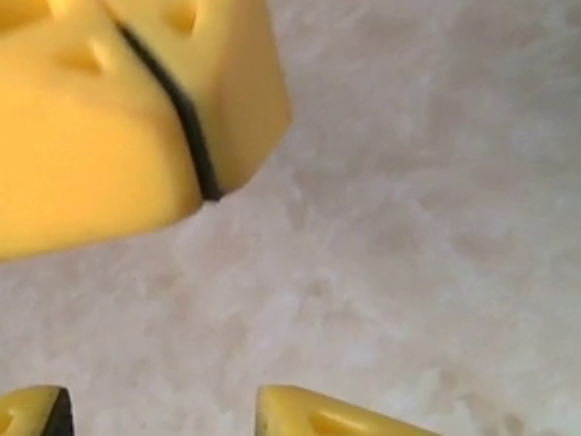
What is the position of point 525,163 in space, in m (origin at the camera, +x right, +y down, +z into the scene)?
(0.125, -0.031, 0.445)

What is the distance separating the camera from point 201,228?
53.4 centimetres

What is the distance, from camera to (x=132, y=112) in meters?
0.08

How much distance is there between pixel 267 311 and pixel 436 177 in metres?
0.12

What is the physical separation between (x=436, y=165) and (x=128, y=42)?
1.316 ft

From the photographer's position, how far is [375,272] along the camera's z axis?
44.5cm

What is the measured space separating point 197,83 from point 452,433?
31.9 cm

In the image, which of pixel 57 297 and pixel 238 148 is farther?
pixel 57 297

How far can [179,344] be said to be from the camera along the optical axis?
477 mm

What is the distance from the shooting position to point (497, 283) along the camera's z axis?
407 millimetres

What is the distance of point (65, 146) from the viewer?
3.26 inches

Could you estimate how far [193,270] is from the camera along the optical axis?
513 millimetres

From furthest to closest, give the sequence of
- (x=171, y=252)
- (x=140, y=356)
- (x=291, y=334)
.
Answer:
(x=171, y=252) → (x=140, y=356) → (x=291, y=334)

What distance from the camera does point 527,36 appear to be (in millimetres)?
507

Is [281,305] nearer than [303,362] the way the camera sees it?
No

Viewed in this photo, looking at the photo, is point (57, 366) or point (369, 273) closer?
point (369, 273)

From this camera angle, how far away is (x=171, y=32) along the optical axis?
0.09 metres

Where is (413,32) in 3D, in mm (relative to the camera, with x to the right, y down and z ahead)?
(87, -133, 562)

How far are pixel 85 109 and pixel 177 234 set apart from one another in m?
0.47

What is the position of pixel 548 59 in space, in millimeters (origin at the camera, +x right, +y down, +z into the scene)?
(152, -96, 485)

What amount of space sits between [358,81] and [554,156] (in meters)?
0.16

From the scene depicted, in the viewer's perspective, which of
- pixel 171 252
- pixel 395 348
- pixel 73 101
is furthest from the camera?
pixel 171 252

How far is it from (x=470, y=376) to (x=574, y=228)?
0.09 meters
